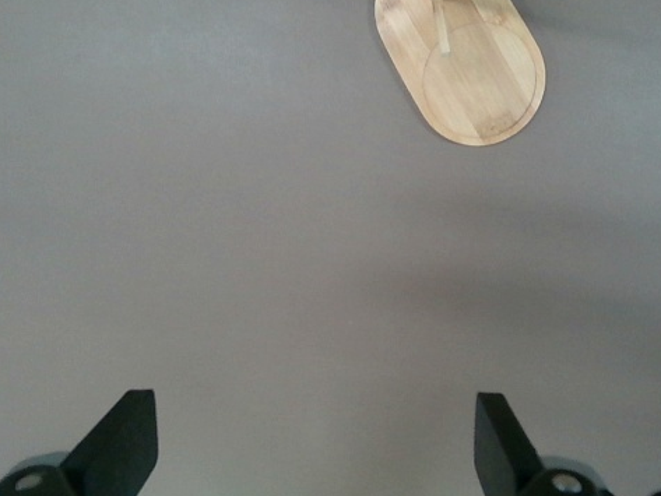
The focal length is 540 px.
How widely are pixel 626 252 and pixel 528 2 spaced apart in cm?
29.7

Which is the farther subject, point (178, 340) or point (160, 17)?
point (178, 340)

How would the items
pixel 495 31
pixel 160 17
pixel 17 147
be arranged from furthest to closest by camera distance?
pixel 17 147, pixel 160 17, pixel 495 31

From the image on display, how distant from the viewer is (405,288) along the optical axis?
24.82 inches

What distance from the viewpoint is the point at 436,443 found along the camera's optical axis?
674mm

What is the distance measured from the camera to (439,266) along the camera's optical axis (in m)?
0.621

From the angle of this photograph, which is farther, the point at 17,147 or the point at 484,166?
the point at 17,147

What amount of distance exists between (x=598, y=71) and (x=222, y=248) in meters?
0.459

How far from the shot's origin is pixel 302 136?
599 millimetres

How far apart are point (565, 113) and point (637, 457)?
42.7 cm

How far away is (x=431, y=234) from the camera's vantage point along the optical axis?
61.3 centimetres

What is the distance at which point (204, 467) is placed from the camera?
0.708 m

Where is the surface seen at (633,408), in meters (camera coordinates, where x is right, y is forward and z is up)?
(0.363, 0.642, -0.192)

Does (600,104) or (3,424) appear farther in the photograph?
(3,424)

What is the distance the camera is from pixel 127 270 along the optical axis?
2.144ft

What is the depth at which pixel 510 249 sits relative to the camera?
60.9 centimetres

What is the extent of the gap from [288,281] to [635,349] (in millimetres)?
414

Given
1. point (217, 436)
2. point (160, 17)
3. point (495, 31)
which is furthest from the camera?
point (217, 436)

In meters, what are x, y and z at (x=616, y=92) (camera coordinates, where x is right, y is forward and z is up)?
(0.308, 0.560, 0.166)

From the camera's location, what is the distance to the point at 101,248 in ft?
2.131

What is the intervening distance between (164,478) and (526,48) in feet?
2.222

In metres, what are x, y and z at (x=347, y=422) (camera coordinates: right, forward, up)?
(0.021, 0.677, -0.214)

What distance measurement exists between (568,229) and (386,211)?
0.205 meters
